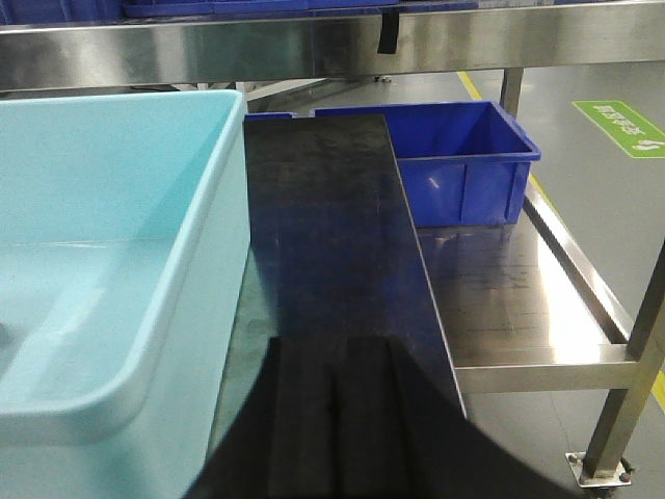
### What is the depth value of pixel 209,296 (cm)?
22.7 cm

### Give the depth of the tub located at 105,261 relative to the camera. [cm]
34.4 cm

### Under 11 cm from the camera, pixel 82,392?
no

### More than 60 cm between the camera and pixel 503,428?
yes

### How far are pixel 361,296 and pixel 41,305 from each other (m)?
0.192 m

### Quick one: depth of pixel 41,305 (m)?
0.309 m

